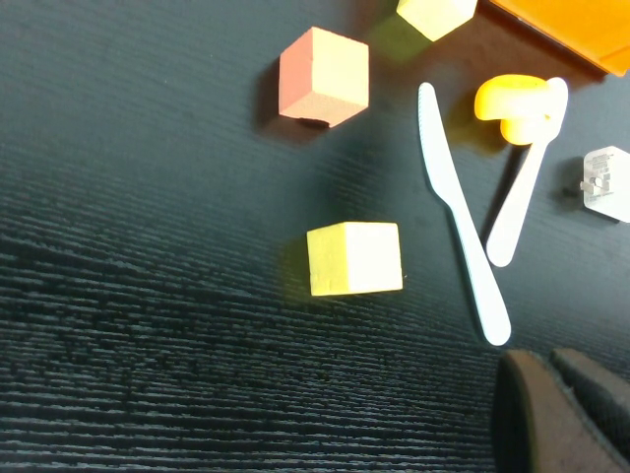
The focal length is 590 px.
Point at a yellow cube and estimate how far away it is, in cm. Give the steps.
Position in the image: (352, 255)
Edge pixels: (309, 261), (400, 254)
Size in the image = sqrt((400 - 309)**2 + (261 - 254)**2) = 91 px
Physical size ~ 5.1 cm
Distance = focal length * physical size / size in the image = 590 * 5.1 / 91 = 33.1 cm
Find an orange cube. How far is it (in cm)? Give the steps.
Position in the image: (325, 66)
Edge pixels: (323, 120), (326, 30)
Size in the image = sqrt((326 - 323)**2 + (120 - 30)**2) = 90 px
Physical size ~ 4.9 cm
Distance = focal length * physical size / size in the image = 590 * 4.9 / 90 = 32.1 cm
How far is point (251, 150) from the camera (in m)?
0.33
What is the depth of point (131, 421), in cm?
27.6
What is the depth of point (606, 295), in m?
0.49
